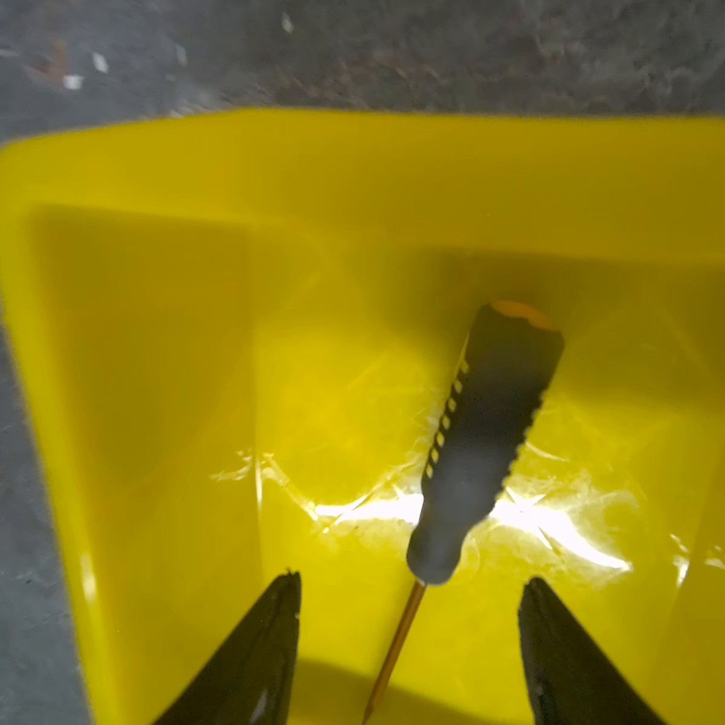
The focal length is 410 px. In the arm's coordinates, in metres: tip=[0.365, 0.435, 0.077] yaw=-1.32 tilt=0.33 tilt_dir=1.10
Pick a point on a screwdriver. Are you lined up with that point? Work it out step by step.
Screwdriver: at (477, 464)
Going straight down, the gripper lands at: (437, 506)
Error right in the image ≈ 0.012 m
Error up in the image ≈ 0.015 m
Image right, in the arm's axes = (cos(yaw), sin(yaw)) = (cos(-1.32), sin(-1.32)) = (0.248, -0.969)
Image up, in the arm's axes = (-sin(yaw), cos(yaw)) = (0.969, 0.248)
Move = error right × image right + error up × image up = 0.012 × (0.248, -0.969) + 0.015 × (0.969, 0.248) = (0.018, -0.008) m
New position = tip + move = (0.365, 0.435) + (0.018, -0.008) = (0.383, 0.427) m
Length of the move = √(0.018² + (-0.008)²) = 0.01970 m
Lined up (within 0.02 m)? 0.01970 < 0.02, so yes
